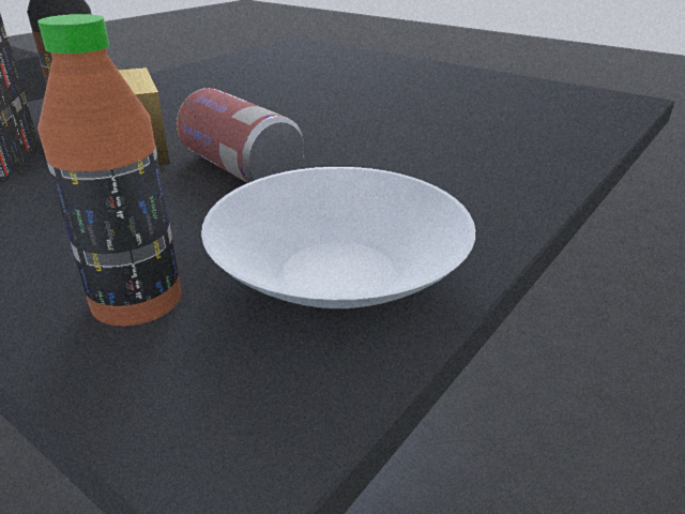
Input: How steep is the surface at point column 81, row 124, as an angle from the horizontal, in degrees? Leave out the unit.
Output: 66
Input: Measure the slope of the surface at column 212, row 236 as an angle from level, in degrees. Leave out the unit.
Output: 53
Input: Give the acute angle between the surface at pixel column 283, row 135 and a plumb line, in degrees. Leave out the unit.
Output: 0
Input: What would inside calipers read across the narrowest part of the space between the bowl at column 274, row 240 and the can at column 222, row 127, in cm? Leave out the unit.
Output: 5
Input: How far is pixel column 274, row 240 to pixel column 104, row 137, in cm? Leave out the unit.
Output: 15
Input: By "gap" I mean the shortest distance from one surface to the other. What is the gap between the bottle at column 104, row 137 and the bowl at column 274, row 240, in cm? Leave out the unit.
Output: 2
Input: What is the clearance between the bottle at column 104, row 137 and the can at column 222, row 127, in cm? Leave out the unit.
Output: 12
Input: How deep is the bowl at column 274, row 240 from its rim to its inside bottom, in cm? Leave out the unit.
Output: 4
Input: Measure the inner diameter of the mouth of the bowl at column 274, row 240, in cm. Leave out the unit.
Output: 17
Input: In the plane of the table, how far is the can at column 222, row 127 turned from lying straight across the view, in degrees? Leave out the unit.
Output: 48
